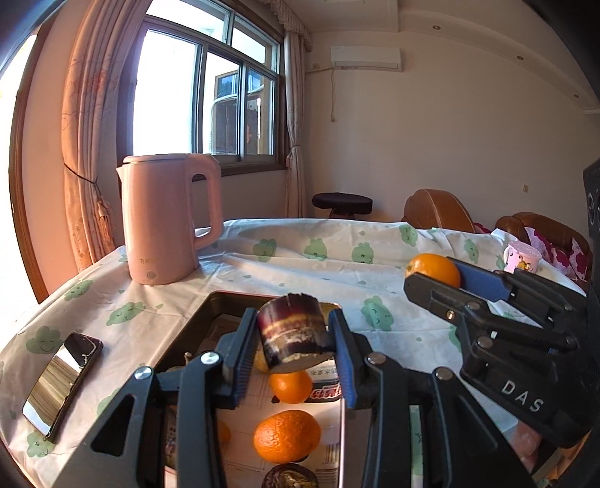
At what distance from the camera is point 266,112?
6.540ft

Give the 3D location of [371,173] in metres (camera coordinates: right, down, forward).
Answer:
(0.860, -0.919, 2.328)

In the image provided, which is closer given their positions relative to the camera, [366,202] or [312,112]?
[366,202]

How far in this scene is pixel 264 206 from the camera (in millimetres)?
2089

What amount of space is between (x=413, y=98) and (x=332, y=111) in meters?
0.955

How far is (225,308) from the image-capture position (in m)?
0.266

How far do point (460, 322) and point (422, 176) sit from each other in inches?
101.82

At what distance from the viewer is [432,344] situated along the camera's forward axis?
0.227 meters

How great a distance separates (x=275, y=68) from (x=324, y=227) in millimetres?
2398

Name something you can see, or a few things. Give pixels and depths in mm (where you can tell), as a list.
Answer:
- pink kettle [168, 217]: 325 mm
- phone [62, 383]
- tin [210, 323]: 251 mm

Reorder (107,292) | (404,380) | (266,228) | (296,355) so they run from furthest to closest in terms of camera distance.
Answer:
(266,228) → (107,292) → (296,355) → (404,380)

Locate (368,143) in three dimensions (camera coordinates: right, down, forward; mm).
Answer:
(822, -1243, 2205)

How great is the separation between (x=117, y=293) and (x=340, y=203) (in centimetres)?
193.8

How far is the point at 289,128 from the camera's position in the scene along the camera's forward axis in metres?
2.093

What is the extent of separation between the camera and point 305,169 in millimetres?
2474

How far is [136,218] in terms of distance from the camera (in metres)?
0.298

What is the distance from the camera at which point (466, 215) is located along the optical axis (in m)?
1.133

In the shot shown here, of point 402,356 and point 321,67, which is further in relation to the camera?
point 321,67
